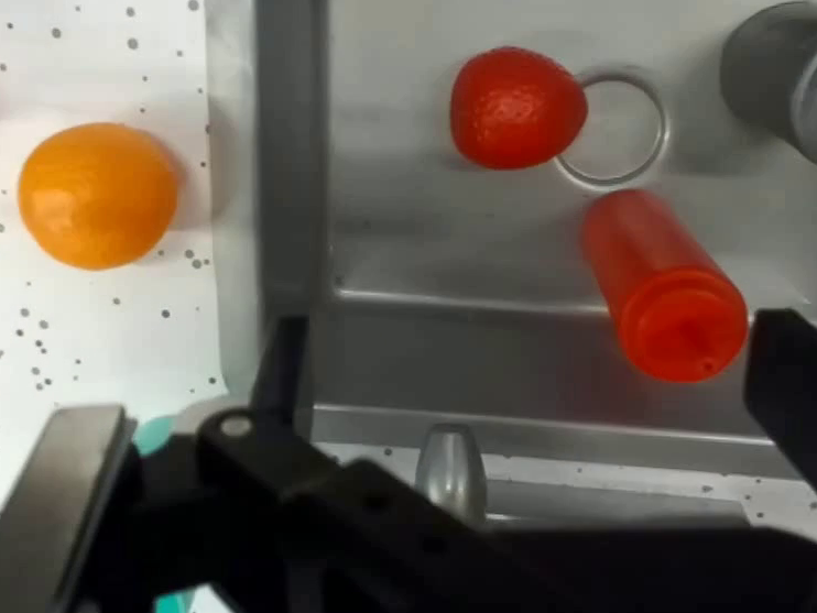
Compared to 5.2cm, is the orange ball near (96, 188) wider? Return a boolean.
False
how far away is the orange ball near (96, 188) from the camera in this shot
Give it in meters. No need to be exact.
0.21m
